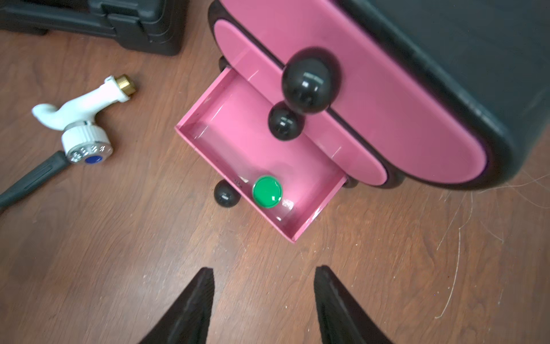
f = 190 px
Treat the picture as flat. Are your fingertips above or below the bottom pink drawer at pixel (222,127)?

In the picture, the fingertips are below the bottom pink drawer at pixel (222,127).

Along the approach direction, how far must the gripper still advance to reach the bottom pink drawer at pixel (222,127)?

Around 18.1 cm forward.

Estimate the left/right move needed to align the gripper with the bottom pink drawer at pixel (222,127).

6.0 cm to the left, more or less.

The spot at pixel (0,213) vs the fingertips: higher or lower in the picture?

In the picture, the spot at pixel (0,213) appears higher than the fingertips.

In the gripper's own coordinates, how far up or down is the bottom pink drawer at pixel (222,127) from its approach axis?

It's 2.3 cm up in the gripper's frame.

